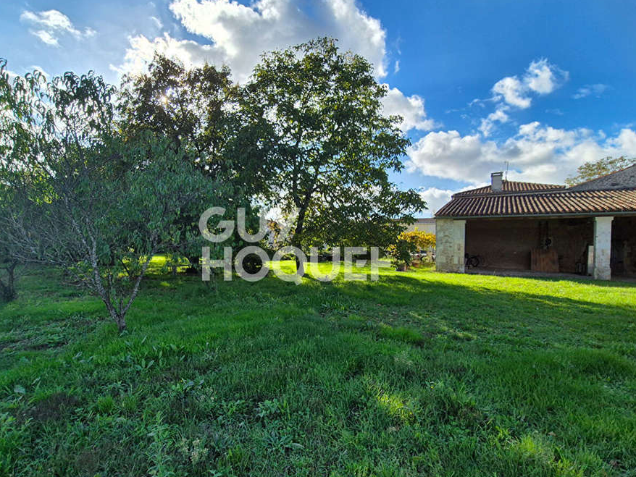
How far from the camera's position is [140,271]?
5638 millimetres

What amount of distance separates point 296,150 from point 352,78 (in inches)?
144

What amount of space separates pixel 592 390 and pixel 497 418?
4.35ft

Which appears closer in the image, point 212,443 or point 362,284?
point 212,443

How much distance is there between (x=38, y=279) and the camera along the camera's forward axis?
10797 millimetres

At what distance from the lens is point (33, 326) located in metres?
5.38

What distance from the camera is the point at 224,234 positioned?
6.73m

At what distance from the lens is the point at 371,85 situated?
37.9 ft

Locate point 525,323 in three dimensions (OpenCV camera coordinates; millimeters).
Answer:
(3954, 1652, 6091)

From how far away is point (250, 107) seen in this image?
1045cm

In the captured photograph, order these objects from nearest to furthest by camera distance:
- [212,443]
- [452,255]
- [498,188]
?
[212,443], [452,255], [498,188]

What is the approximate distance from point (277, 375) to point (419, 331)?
3.01 meters

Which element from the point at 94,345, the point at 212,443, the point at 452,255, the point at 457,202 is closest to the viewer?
the point at 212,443

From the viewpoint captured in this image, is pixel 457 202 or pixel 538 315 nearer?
pixel 538 315

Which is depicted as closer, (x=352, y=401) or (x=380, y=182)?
(x=352, y=401)

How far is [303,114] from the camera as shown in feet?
34.2

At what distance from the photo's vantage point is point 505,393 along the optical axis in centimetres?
314

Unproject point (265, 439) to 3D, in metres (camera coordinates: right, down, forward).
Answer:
(-0.43, 1.62, 2.35)

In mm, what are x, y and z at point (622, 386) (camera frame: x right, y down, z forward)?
(3263, 1600, 3484)

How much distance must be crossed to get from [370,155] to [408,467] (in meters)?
10.2

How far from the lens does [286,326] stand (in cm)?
509

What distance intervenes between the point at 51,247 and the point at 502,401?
6606 millimetres

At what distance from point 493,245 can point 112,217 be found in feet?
66.8
